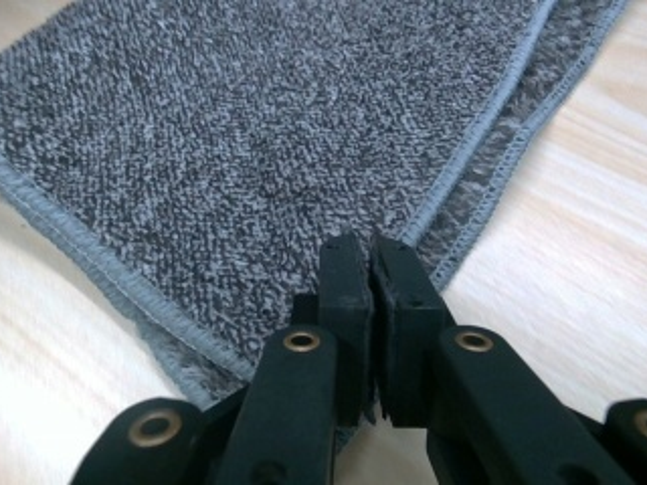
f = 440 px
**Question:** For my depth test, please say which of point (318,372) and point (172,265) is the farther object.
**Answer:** Farther: point (172,265)

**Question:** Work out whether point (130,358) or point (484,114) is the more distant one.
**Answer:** point (484,114)

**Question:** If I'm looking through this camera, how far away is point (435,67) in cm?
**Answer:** Roughly 14.2 centimetres.

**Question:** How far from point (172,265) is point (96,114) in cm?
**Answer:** It comes to 6.4 centimetres.

